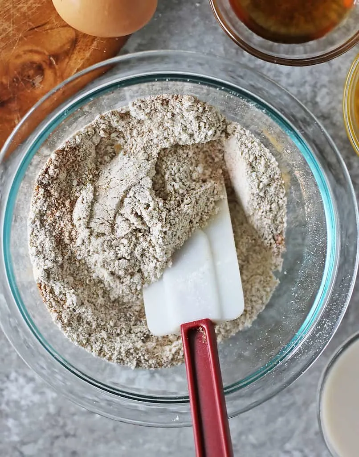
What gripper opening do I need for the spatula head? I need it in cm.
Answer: 4.8 centimetres
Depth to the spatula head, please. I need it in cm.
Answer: 42.0 centimetres
